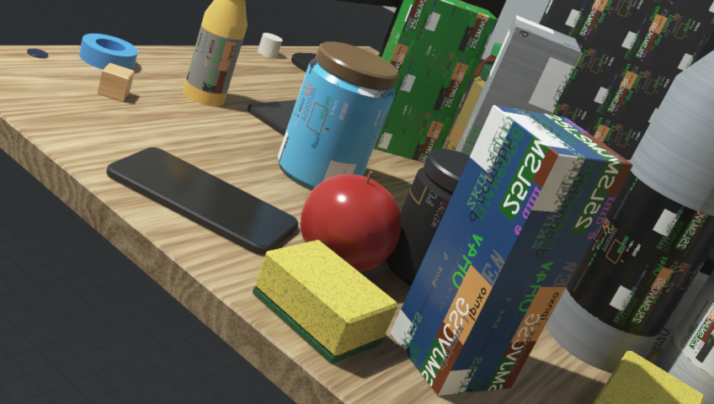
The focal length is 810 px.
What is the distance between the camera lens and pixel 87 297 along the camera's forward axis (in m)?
1.830

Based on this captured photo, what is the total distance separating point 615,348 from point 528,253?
19.4 cm

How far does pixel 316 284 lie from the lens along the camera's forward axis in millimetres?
558

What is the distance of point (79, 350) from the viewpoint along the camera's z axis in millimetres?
1670

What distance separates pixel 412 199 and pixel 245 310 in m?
0.176

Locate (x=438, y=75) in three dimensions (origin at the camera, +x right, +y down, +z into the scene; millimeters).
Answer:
(90, -141, 904)

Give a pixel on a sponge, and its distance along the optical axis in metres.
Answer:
[324, 300], 0.546 metres

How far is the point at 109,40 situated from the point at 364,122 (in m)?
0.329

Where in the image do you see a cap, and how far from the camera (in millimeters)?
[269, 45], 1098 millimeters

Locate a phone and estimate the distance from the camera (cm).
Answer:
(205, 199), 67.2 cm

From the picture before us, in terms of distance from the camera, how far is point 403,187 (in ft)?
2.844

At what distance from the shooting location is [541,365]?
2.108 feet

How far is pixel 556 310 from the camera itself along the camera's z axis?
69.4 cm

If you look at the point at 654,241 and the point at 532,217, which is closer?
the point at 532,217

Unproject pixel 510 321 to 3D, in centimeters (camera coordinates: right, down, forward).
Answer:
(10.4, 8.1, 55.0)

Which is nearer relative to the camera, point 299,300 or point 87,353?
point 299,300

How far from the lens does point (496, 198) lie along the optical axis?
522mm

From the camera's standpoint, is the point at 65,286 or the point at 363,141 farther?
the point at 65,286

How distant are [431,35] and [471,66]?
0.060 m

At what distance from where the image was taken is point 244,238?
63.9 cm
